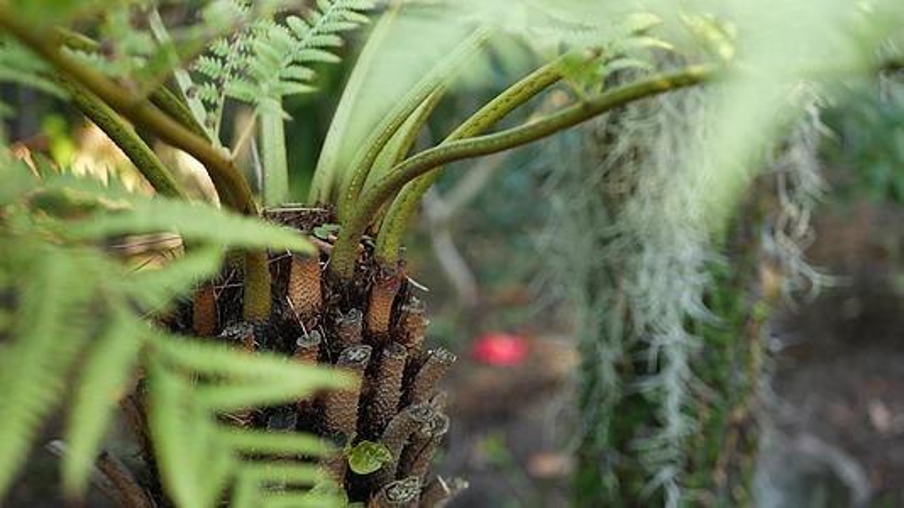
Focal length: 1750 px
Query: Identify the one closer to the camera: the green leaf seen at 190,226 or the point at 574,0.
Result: the green leaf seen at 190,226
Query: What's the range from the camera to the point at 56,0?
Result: roughly 73.4 cm
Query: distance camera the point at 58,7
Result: roughly 73.4 cm
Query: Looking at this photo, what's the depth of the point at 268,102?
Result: roughly 93.5 cm
